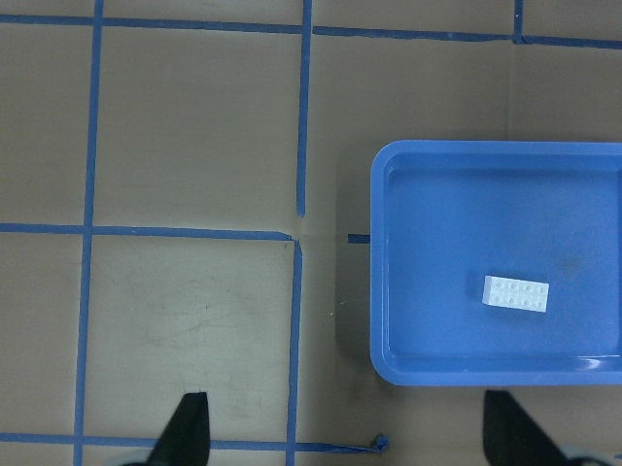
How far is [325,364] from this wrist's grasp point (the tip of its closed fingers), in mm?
373

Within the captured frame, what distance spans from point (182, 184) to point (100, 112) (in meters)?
0.129

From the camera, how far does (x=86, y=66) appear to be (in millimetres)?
527

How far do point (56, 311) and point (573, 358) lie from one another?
60.0 centimetres

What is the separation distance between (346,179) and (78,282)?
33.4cm

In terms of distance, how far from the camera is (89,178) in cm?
52.5

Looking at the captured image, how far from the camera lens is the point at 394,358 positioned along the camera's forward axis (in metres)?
0.509

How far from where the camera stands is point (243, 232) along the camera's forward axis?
525mm

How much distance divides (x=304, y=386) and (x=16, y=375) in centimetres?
33.5

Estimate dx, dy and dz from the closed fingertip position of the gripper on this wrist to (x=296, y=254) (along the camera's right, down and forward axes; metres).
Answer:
(-0.033, -0.032, 0.364)

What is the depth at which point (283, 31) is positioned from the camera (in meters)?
0.532

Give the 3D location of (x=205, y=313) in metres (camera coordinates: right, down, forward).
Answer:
(-0.127, 0.094, 0.522)

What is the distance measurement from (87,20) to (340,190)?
36.0 centimetres

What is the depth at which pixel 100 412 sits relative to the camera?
519mm

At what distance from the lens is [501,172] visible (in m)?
0.520

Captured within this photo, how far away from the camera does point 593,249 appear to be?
1.705 ft

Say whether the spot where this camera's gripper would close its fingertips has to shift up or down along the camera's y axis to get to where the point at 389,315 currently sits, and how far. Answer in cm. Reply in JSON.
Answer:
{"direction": "down", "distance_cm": 3.7}

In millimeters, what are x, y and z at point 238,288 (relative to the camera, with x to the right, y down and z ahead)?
(-89, 66, 523)

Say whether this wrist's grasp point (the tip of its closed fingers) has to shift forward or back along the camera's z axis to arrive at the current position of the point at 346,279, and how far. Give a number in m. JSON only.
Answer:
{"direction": "forward", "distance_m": 0.363}

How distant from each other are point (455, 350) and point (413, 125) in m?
0.266

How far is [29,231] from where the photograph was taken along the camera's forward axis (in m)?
0.522

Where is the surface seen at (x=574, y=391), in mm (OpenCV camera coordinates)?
(301, 185, 519)
